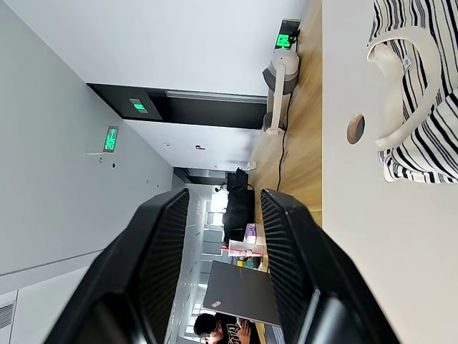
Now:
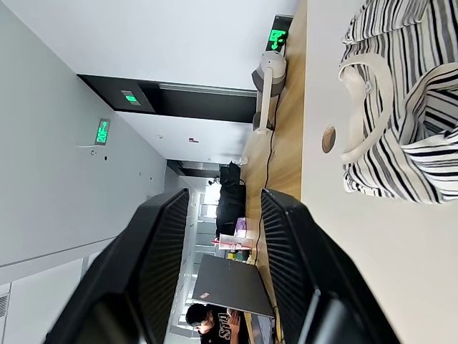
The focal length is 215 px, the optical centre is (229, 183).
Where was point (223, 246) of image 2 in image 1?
[233, 252]
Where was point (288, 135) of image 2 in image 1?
[302, 134]
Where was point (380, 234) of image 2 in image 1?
[433, 228]
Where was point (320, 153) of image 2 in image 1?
[344, 145]
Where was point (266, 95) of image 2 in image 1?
[278, 93]
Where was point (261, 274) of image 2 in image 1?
hidden
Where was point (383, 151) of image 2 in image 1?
[436, 127]
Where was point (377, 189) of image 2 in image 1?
[429, 173]
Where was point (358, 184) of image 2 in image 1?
[405, 169]
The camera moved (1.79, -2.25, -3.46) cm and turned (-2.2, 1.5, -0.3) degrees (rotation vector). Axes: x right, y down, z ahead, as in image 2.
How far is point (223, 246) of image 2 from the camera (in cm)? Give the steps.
Match in image 1: (233, 252)
Lens distortion: small
Without the rotation = (233, 252) rotated by (2.2, -1.5, 0.3) degrees = (227, 243)
Parallax in x = 227 − 223 = 4 px, too small to triangulate
Estimated depth ≈ 112.0 cm
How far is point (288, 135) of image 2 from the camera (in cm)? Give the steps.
Match in image 1: (302, 134)
Lens distortion: small
Without the rotation = (302, 134) rotated by (2.2, -1.5, 0.3) degrees = (297, 126)
Parallax in x = 297 − 288 = 9 px, too small to triangulate
Estimated depth ≈ 64.3 cm
